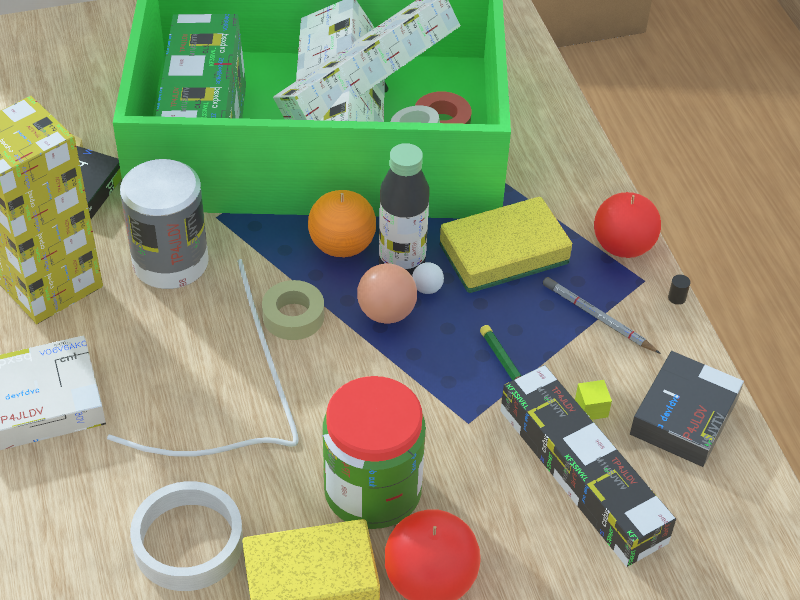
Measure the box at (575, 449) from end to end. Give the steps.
True span ~ 19.3 cm
Edges: (518, 378), (656, 549)
Span in the image = sqrt((656 - 518)**2 + (549 - 378)**2) = 220 px
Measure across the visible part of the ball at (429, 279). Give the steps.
True span ~ 3.0 cm
Edges: (423, 263), (434, 292)
Span in the image = sqrt((434 - 423)**2 + (292 - 263)**2) = 31 px
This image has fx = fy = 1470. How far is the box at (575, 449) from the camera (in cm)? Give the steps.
Depth = focal length * true span / span in the image = 1470 * 19.3 / 220 = 129.0 cm
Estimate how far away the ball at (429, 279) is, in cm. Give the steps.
Depth = focal length * true span / span in the image = 1470 * 3.0 / 31 = 142.3 cm
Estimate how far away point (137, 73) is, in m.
1.472
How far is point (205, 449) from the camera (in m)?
1.297
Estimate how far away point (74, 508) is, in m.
1.254
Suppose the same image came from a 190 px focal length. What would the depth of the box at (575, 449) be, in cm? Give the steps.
Depth = focal length * true span / span in the image = 190 * 19.3 / 220 = 16.7 cm
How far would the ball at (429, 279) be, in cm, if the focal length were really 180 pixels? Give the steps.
Depth = focal length * true span / span in the image = 180 * 3.0 / 31 = 17.4 cm
